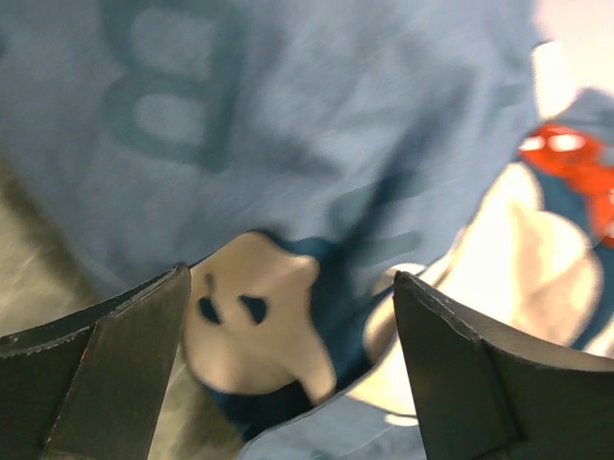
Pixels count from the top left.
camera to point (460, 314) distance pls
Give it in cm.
Approximately 9.8 centimetres.
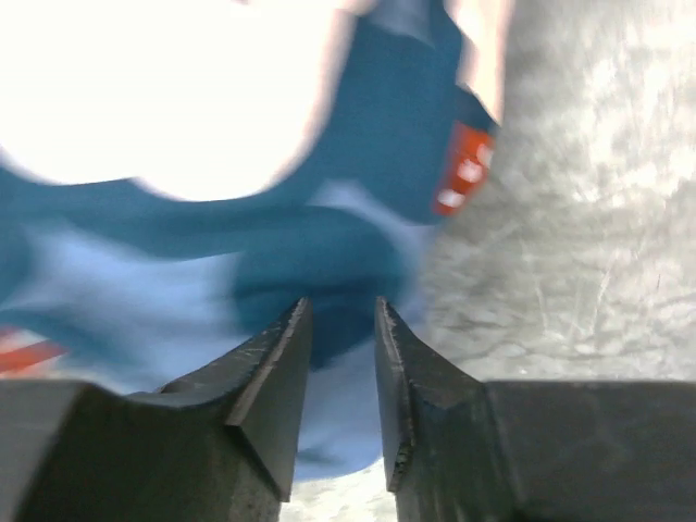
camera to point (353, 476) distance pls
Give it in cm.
Approximately 27.3 centimetres.
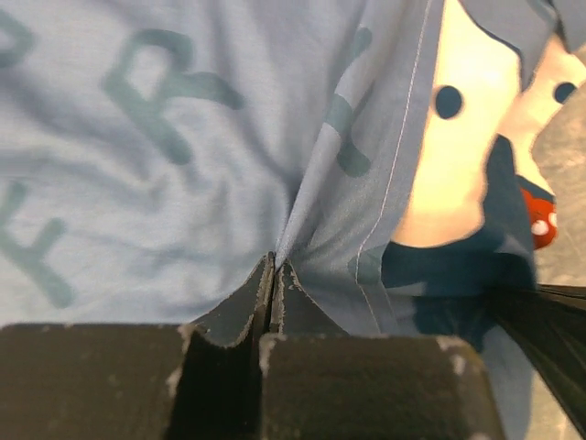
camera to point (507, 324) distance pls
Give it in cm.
Approximately 17.9 centimetres.
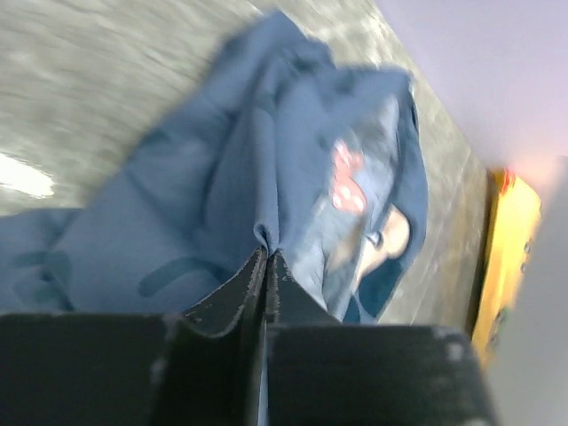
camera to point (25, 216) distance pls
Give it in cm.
Approximately 22.2 centimetres.
